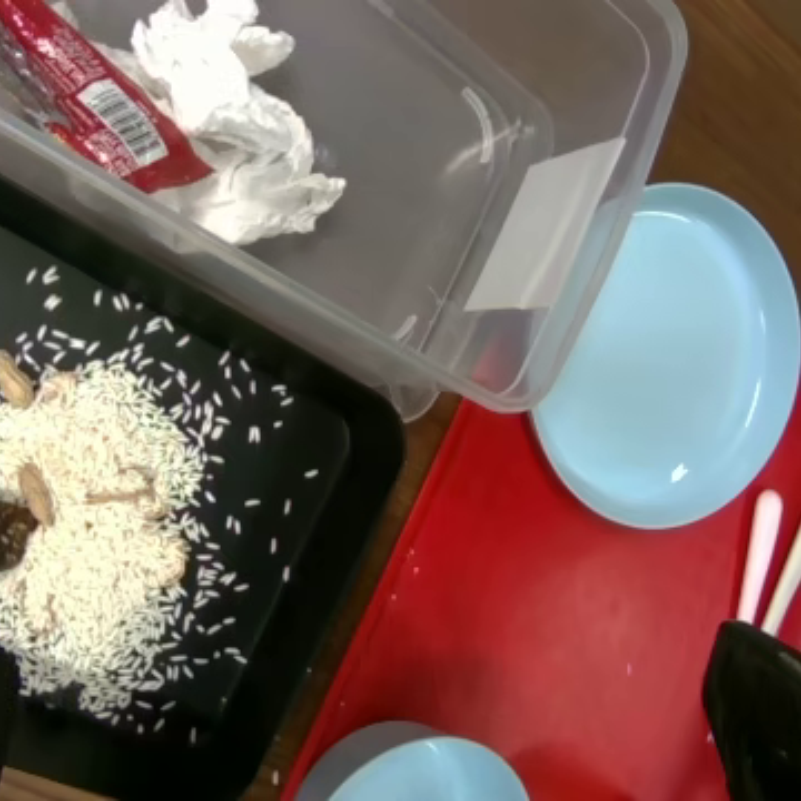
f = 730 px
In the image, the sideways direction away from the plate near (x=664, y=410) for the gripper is left.
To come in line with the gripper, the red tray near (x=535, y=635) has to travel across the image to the left.
